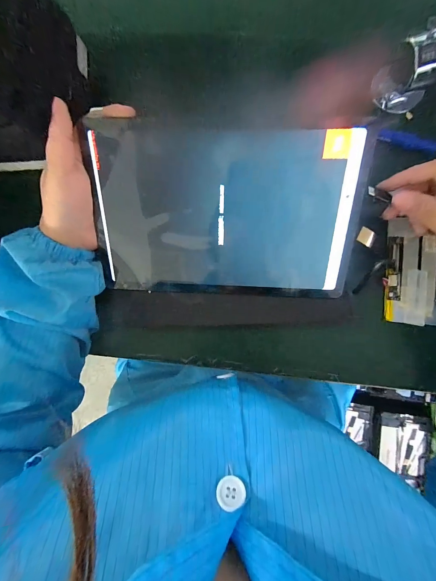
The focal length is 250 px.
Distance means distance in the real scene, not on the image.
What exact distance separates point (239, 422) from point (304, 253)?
0.18 m

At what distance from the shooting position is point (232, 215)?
0.23 metres

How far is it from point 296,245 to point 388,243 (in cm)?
10.8

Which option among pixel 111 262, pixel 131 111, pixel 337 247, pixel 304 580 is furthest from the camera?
pixel 111 262

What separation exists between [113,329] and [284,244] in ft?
0.67

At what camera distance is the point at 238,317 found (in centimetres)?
27.5

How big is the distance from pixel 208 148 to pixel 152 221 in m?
0.08

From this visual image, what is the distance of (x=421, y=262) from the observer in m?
0.26

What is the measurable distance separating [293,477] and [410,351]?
0.18 meters

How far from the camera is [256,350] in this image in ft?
0.91

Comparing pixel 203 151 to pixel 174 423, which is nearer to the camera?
pixel 203 151

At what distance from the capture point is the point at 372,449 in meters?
0.77

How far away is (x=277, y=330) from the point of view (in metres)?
0.28

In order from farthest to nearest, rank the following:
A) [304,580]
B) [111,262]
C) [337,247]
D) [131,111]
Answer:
[111,262]
[337,247]
[131,111]
[304,580]

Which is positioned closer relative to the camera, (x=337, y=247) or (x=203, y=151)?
(x=203, y=151)

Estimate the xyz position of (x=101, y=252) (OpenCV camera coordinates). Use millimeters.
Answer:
(-117, -38, 251)

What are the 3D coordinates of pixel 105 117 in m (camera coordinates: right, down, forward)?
(-0.091, -0.140, 0.203)

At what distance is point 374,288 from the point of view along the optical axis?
10.40 inches

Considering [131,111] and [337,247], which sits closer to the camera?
[131,111]

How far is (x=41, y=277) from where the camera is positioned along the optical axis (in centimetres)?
21.7

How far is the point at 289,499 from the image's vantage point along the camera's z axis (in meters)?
0.18

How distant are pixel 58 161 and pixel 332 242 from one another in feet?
0.80

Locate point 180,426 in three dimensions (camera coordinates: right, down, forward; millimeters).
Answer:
(-36, 129, 237)
